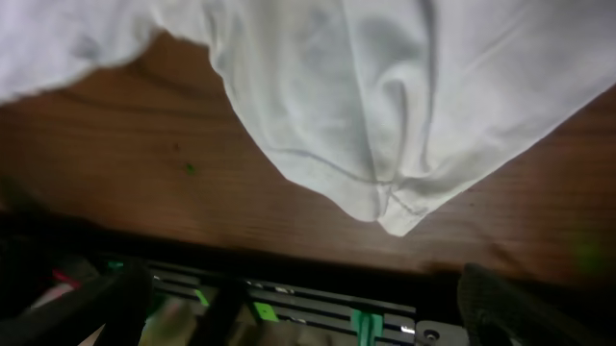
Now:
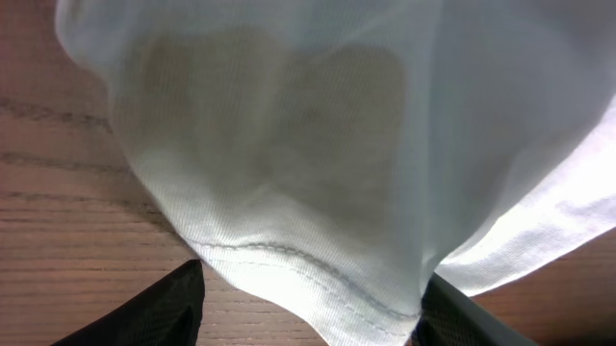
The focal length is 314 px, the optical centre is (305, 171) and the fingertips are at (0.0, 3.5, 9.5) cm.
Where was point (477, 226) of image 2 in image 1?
[404, 139]
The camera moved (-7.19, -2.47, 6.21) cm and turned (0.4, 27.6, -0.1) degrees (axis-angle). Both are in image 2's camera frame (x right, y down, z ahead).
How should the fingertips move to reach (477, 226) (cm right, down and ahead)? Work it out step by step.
Match in image 1: (404, 139)
Lens distortion: small
Corrected for the turn = (404, 139) rotated by (-0.4, -27.6, 0.1) degrees = (249, 142)
Parallax in x = 249 − 477 = -228 px
Pixels from centre = 249 − 305 = -56 px
Depth = (focal length × move right − pixels from centre × move ahead) ÷ parallax = (314 × (-7.19) − (-56) × 6.21) ÷ (-228) = (-2257.66 − (-347.76)) ÷ (-228) = -1909.9 ÷ (-228) = 8.4 cm
Right of the camera = (x − centre x) × depth ÷ focal length = (477 − 305) × 8.4 ÷ 314 = 4.6 cm
Down from the camera = (y − centre y) × depth ÷ focal length = (226 − 171) × 8.4 ÷ 314 = 1.5 cm
From the fingertips = (right, down, depth) − fingertips = (4.6, 1.5, 8.4) − (0.0, 3.5, 9.5) = (4.6, -2.0, -1.1) cm
If I closed now, would that point be between the fingertips? no
